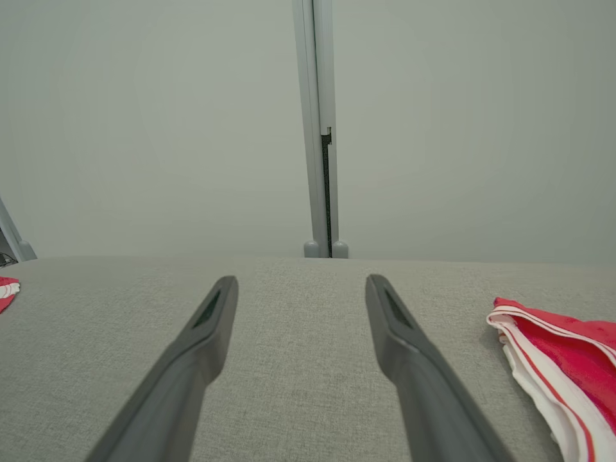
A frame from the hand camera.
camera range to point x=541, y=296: 32.4 centimeters
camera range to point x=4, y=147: 83.7 centimeters
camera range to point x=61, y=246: 94.9 centimeters
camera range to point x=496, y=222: 67.3 centimeters
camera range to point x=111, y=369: 25.6 centimeters
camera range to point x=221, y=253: 84.4 centimeters
